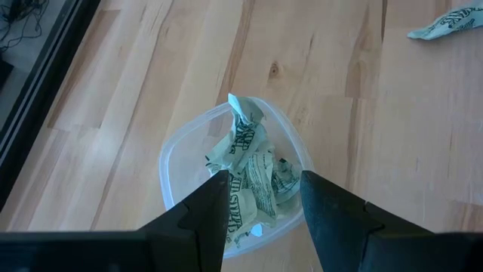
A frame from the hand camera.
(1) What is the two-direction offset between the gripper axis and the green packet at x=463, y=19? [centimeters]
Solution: Right: 14.3cm and up: 7.6cm.
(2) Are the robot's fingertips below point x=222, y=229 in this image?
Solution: No.
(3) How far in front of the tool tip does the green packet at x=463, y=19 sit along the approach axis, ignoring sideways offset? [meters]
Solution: 0.092m.
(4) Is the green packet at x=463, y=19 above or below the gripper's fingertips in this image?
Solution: Above.
